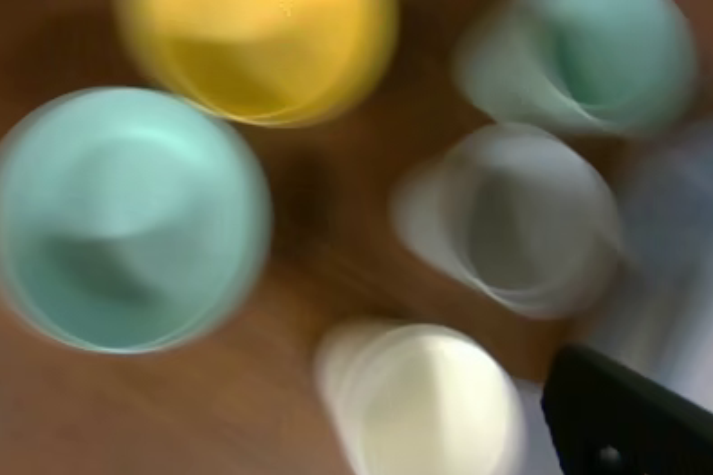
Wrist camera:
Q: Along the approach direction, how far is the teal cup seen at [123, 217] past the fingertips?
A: 20 centimeters
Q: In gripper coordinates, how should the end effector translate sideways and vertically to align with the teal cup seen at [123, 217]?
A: 8 centimeters left, 9 centimeters down
